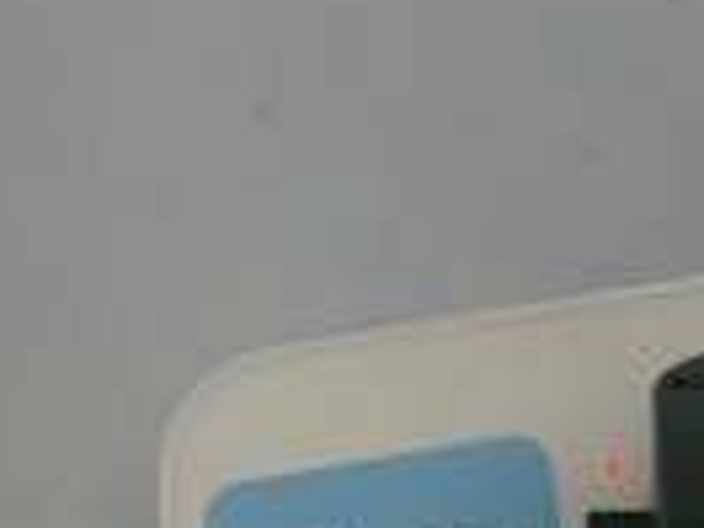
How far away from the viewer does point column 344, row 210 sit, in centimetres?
Around 16.5 cm
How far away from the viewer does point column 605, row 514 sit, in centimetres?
Around 10.0 cm
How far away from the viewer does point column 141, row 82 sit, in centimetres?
Around 18.4 cm
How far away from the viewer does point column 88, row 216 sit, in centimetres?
Around 17.5 cm
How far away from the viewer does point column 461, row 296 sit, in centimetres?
Around 15.4 cm
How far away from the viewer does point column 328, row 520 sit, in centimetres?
Around 11.3 cm
